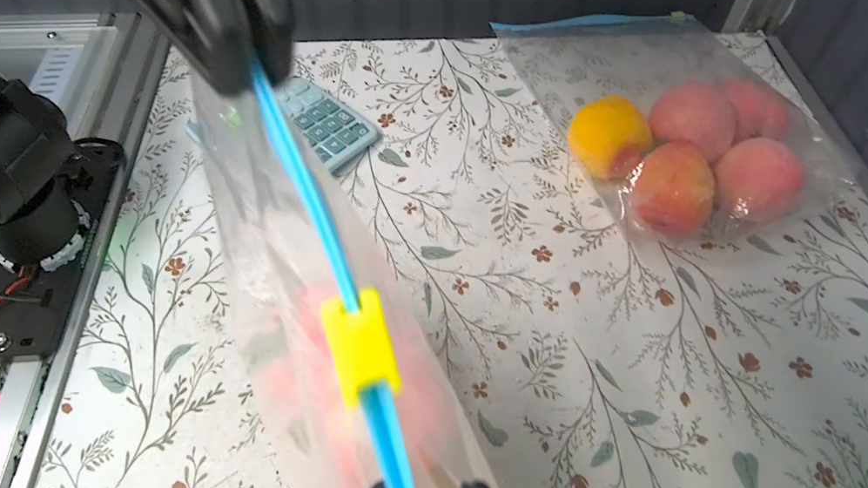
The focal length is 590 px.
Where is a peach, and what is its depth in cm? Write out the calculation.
Pixel: (689, 111)
Edge pixels: (658, 99), (733, 135)
Apparent span = √((733 − 658)² + (135 − 99)²) = 83 px
Physical span ≈ 6.9 cm
Depth = focal length × physical span / apparent span = 590 × 6.9 / 83 = 49.0 cm
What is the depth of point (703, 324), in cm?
47.6
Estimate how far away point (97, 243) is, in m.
0.509
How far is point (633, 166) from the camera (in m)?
0.495
